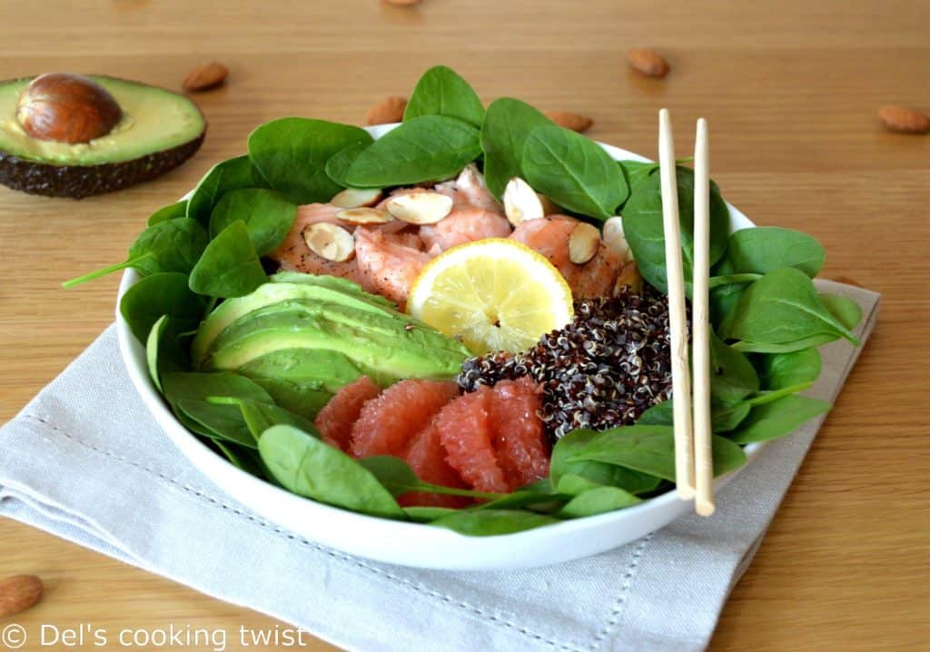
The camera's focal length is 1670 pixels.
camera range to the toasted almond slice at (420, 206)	0.71 m
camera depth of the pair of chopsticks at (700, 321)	0.58 m
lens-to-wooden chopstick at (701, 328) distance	0.58 m
